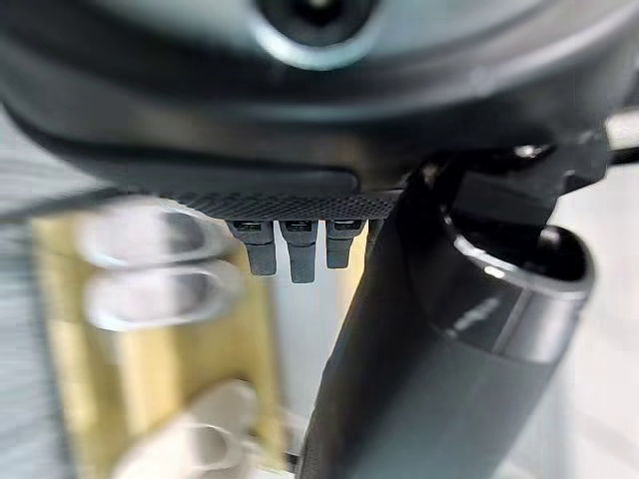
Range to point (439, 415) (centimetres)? approx. 6.1 cm
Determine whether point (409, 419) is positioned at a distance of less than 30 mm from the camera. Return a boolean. false
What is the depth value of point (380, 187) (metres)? approx. 0.066 m
